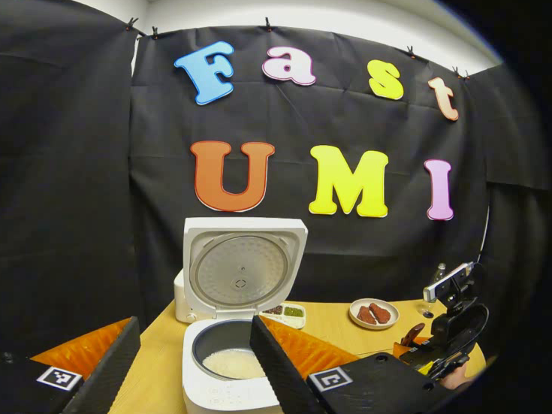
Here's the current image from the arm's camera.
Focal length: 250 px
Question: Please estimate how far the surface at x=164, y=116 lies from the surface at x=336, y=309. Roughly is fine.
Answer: 106 cm.

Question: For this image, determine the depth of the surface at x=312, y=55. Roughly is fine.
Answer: 85 cm.

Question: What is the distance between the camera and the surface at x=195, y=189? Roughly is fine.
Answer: 87 cm.

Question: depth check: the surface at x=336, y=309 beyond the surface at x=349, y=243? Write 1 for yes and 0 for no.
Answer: 0

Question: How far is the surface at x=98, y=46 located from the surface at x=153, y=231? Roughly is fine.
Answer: 92 cm.

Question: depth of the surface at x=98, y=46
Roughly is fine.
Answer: 52 cm.

